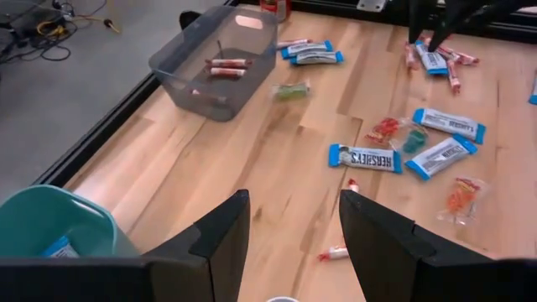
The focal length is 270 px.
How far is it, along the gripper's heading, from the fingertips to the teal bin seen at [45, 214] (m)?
0.164 m.
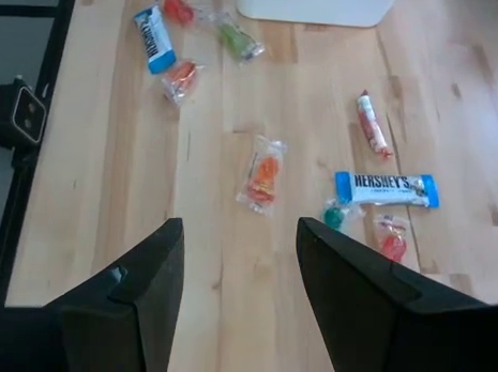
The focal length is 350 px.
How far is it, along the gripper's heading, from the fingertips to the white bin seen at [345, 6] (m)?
0.334 m.
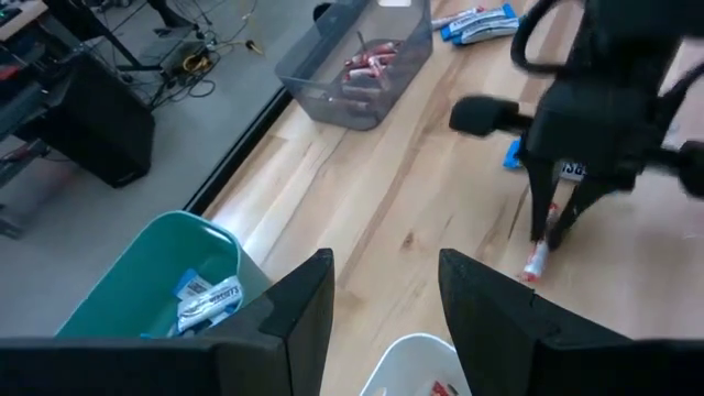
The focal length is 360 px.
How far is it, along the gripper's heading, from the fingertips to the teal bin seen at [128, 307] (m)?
0.203 m.
